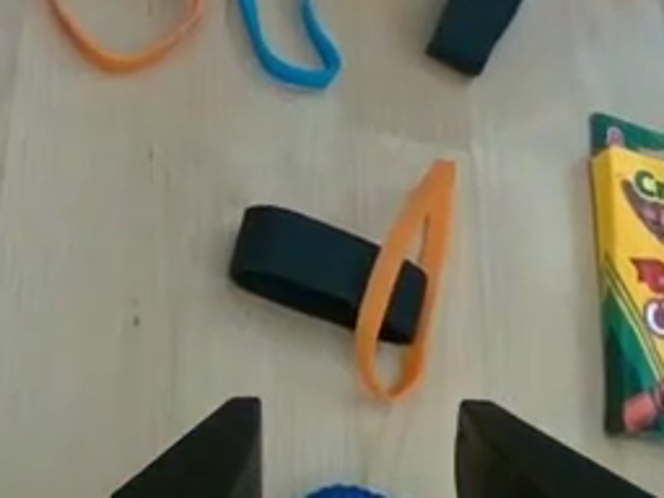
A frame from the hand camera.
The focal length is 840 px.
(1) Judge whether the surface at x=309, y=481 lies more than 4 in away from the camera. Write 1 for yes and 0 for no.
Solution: 1
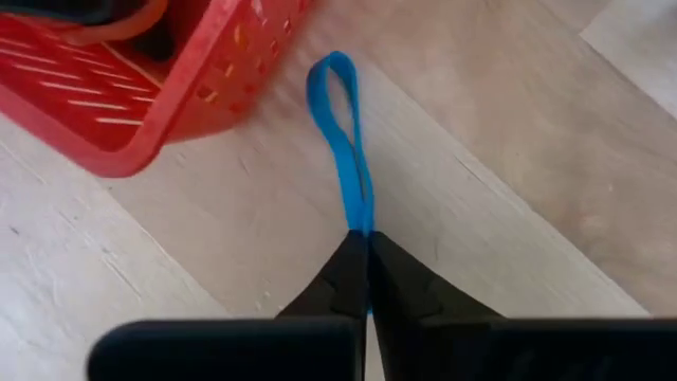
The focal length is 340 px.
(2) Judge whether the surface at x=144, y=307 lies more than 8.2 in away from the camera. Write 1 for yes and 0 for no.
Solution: 0
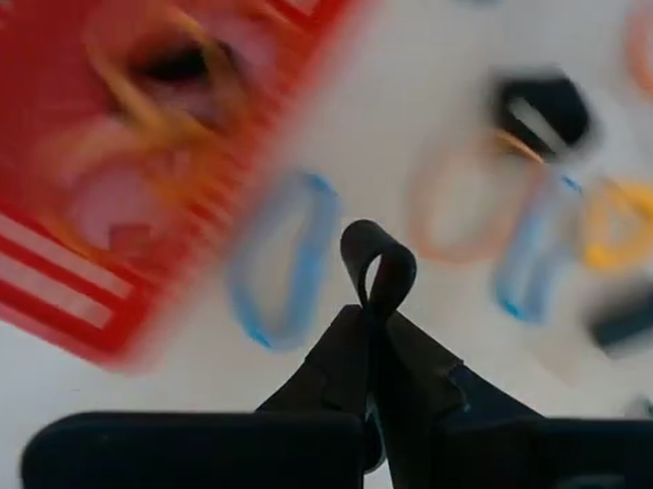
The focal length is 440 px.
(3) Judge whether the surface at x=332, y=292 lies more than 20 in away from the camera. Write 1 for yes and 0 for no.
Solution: 0
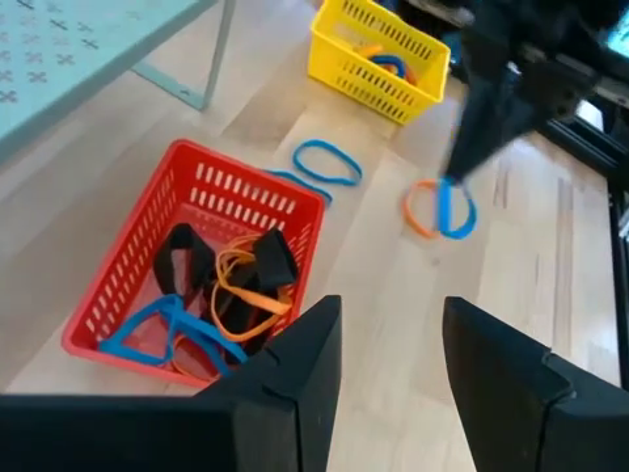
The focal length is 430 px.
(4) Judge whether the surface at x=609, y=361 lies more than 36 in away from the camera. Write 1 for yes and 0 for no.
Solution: 0
